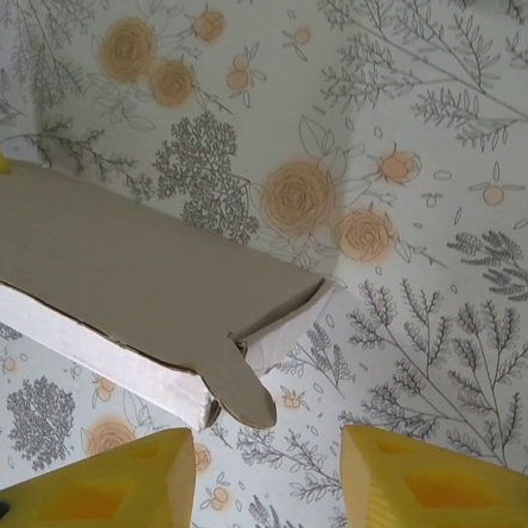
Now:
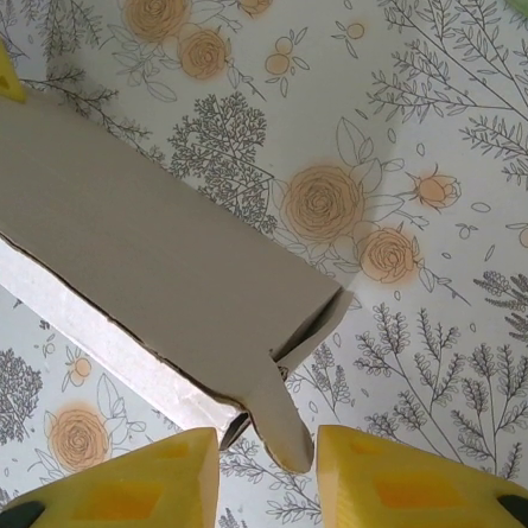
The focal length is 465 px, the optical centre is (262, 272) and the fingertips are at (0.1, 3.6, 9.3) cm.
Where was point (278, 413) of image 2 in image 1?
[235, 378]
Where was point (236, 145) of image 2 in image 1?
[212, 159]
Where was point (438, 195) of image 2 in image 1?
[401, 171]
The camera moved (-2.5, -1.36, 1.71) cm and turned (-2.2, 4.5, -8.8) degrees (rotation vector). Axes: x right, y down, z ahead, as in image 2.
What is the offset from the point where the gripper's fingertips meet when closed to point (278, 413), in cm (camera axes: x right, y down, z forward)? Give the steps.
In image 1: (235, 378)
Lens distortion: small
Corrected for the turn = (235, 378) rotated by (2.2, -4.5, 8.8) degrees = (184, 352)
Parallax in x = 184 - 278 = -94 px
Pixels from centre = 184 - 262 = -78 px
Depth = (focal length · move right - pixels from centre · move ahead) / parallax = (465 · (-2.5) - (-78) · 1.71) / (-94) = (-1162.5 - (-133.38)) / (-94) = -1029.12 / (-94) = 10.9 cm
Right of the camera = (x - centre x) · depth / focal length = (278 - 262) · 10.9 / 465 = 0.4 cm
Down from the camera = (y - centre y) · depth / focal length = (413 - 272) · 10.9 / 465 = 3.3 cm
Offset = (right, down, depth) - fingertips = (0.4, 3.3, 10.9) - (0.1, 3.6, 9.3) = (0.3, -0.3, 1.6) cm
Would closing now pinch that exact spot? no
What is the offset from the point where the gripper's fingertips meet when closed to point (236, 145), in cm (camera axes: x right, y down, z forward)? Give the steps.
In image 1: (212, 159)
Lens distortion: small
Corrected for the turn = (212, 159) rotated by (2.2, -4.5, 8.8) degrees = (194, 129)
Parallax in x = 194 - 236 = -42 px
Pixels from centre = 194 - 262 = -68 px
Depth = (focal length · move right - pixels from centre · move ahead) / parallax = (465 · (-2.5) - (-68) · 1.71) / (-42) = (-1162.5 - (-116.28)) / (-42) = -1046.22 / (-42) = 24.9 cm
Right of the camera = (x - centre x) · depth / focal length = (236 - 262) · 24.9 / 465 = -1.4 cm
Down from the camera = (y - centre y) · depth / focal length = (145 - 272) · 24.9 / 465 = -6.8 cm
Offset = (right, down, depth) - fingertips = (-1.4, -6.8, 24.9) - (0.1, 3.6, 9.3) = (-1.5, -10.4, 15.6) cm
Would closing now pinch that exact spot? no
